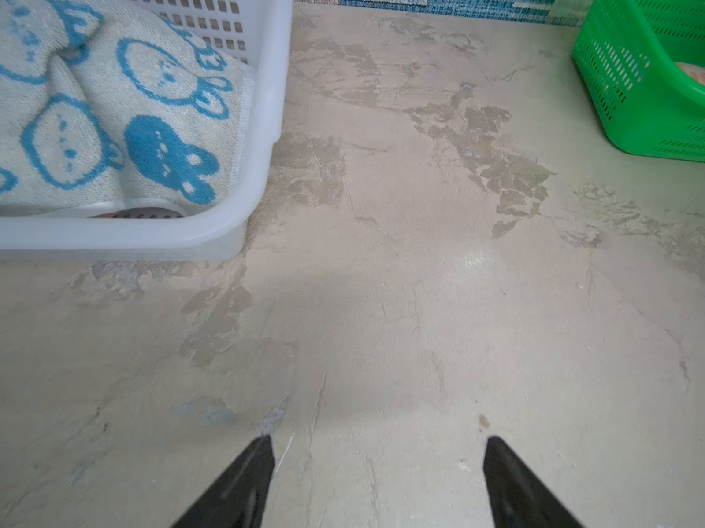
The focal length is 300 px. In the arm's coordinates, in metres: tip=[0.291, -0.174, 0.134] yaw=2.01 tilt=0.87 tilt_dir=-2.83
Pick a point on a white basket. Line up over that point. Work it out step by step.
White basket: at (265, 114)
Going straight down, the gripper lands at: (351, 405)
Gap right in the picture ~ -0.058 m
Gap up in the picture ~ 0.141 m
Picture right, in the arm's axes = (cos(yaw), sin(yaw)) = (cos(2.01), sin(2.01)) = (-0.425, 0.905)
Picture up, in the arm's axes = (-sin(yaw), cos(yaw)) = (-0.905, -0.425)
Move = gap right * picture right + gap up * picture up = -0.058 * (-0.425, 0.905) + 0.141 * (-0.905, -0.425) = (-0.103, -0.112) m
Goal = tip + move = (0.291, -0.174) + (-0.103, -0.112) = (0.188, -0.286) m
Distance to move = sqrt((-0.103)**2 + (-0.112)**2) = 0.152 m
Already lined up (within 0.02 m)? 0.152 >= 0.02, so no
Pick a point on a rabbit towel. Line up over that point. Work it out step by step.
Rabbit towel: at (87, 114)
Going straight down, the gripper lands at: (351, 405)
Gap right in the picture ~ -0.158 m
Gap up in the picture ~ 0.146 m
Picture right, in the arm's axes = (cos(yaw), sin(yaw)) = (cos(2.01), sin(2.01)) = (-0.425, 0.905)
Picture up, in the arm's axes = (-sin(yaw), cos(yaw)) = (-0.905, -0.425)
Move = gap right * picture right + gap up * picture up = -0.158 * (-0.425, 0.905) + 0.146 * (-0.905, -0.425) = (-0.065, -0.205) m
Goal = tip + move = (0.291, -0.174) + (-0.065, -0.205) = (0.226, -0.379) m
Distance to move = sqrt((-0.065)**2 + (-0.205)**2) = 0.215 m
Already lined up (within 0.02 m)? 0.215 >= 0.02, so no
